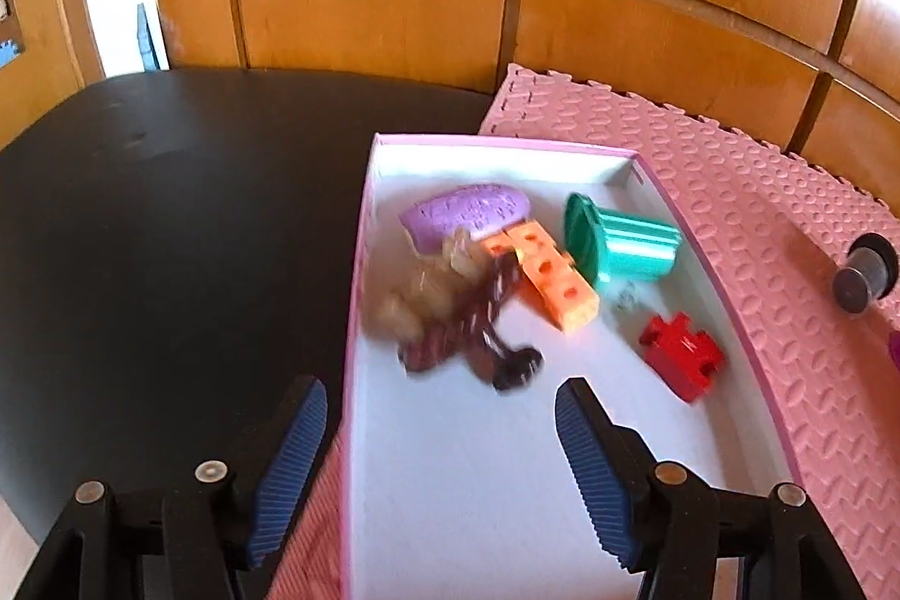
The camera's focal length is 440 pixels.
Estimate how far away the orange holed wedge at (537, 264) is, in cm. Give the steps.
Physical span ≈ 6.5 cm
Edges: (503, 227), (590, 321)
Apparent span = √((590 − 503)² + (321 − 227)²) = 128 px
Depth = focal length × physical span ÷ apparent span = 440 × 6.5 ÷ 128 = 22.3 cm
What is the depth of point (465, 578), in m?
0.132
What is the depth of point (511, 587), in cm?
13.0
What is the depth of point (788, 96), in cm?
36.3
